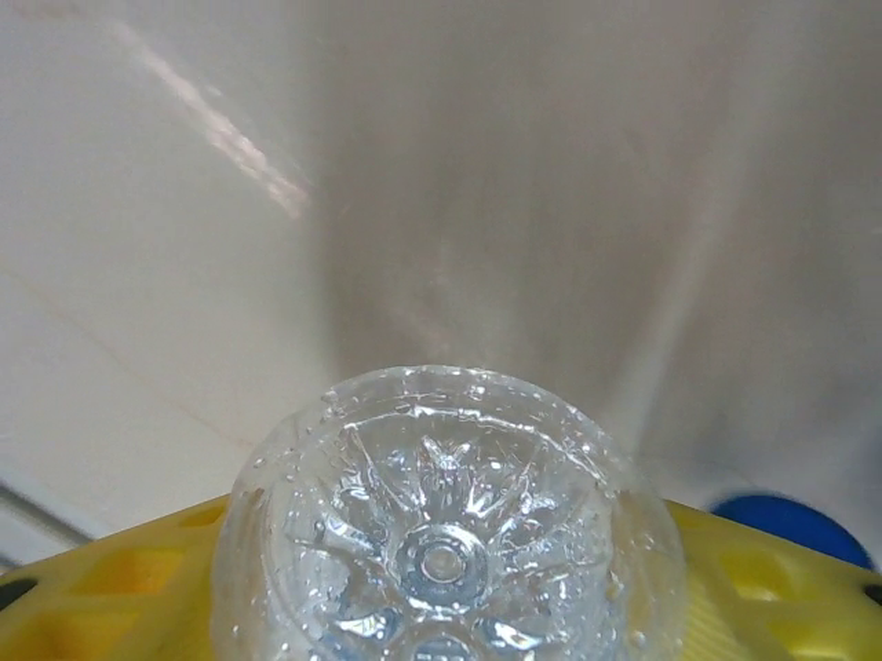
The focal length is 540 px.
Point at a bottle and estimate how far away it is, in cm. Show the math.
Position in the image: (436, 512)
Opposite edges: (228, 513), (667, 513)
Size in the image = 667 - 228 = 439 px
Actual size ≈ 6.7 cm
Distance = focal length · actual size / size in the image = 540 · 6.7 / 439 = 8.2 cm
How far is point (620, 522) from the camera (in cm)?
7.9
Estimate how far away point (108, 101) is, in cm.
9.4
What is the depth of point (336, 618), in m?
0.071
